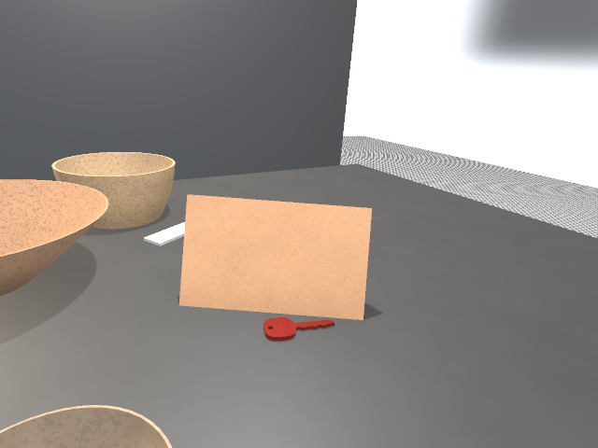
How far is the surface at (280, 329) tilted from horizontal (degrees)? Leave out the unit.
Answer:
0
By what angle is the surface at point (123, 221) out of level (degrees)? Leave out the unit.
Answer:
67
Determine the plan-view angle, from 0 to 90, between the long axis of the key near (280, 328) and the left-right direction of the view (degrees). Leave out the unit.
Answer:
14
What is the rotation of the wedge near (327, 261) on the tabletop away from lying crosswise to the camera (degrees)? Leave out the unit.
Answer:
2
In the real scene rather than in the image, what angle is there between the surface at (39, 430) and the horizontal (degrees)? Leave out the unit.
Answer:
76
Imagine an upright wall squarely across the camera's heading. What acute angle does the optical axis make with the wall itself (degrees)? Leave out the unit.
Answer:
69
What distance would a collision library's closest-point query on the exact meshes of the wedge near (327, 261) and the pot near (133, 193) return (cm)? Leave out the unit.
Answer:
15
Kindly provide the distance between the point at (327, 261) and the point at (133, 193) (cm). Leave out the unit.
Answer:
26
